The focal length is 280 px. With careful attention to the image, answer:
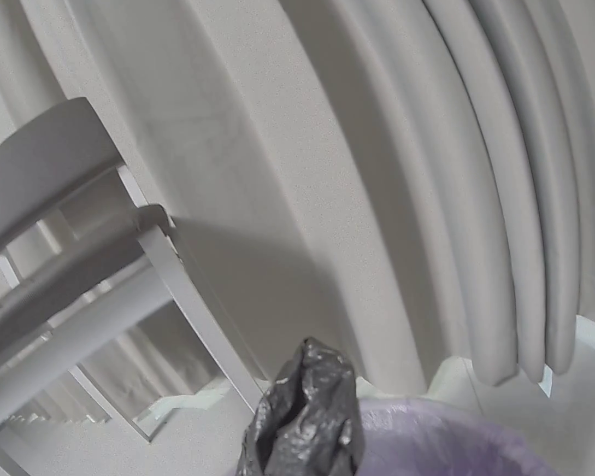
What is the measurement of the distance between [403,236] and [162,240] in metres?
0.29

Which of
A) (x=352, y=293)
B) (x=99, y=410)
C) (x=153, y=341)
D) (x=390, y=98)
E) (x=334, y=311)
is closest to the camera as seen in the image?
(x=390, y=98)

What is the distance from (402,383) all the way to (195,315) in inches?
13.42

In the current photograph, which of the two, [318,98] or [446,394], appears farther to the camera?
[446,394]

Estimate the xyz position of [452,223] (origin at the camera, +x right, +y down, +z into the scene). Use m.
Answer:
(0.194, -0.025, 0.337)

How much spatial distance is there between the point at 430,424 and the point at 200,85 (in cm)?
45.7

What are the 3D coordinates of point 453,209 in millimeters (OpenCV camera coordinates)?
(186, -41, 323)

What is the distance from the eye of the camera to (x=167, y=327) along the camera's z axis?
0.63m

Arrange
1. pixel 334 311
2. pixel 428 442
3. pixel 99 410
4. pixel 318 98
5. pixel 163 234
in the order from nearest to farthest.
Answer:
pixel 428 442, pixel 163 234, pixel 318 98, pixel 334 311, pixel 99 410

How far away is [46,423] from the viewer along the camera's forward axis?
883 millimetres

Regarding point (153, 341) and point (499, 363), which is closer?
point (499, 363)

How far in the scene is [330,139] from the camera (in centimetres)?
31.7

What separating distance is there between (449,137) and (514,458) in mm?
288

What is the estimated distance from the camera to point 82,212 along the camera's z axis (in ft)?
1.80

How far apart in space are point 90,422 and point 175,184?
106.9 centimetres

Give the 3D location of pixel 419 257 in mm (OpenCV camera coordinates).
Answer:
(173, 22, 387)

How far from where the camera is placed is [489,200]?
11.21 inches

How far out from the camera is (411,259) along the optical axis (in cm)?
37.1

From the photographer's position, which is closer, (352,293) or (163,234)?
(163,234)

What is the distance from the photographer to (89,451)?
58.6 cm

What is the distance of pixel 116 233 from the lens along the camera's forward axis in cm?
22.7

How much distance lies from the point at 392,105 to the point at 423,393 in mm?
427

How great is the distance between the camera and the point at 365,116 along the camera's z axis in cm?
33.8
